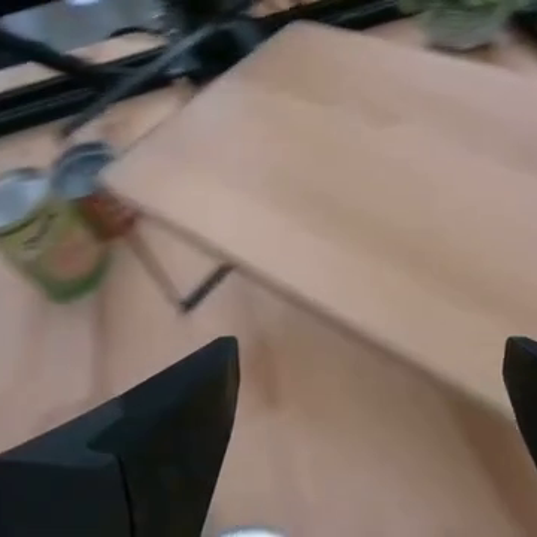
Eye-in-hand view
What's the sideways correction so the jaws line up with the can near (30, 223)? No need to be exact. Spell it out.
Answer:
Left twenty-four centimetres
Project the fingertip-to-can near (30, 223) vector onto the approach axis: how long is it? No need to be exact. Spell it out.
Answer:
Twenty-five centimetres
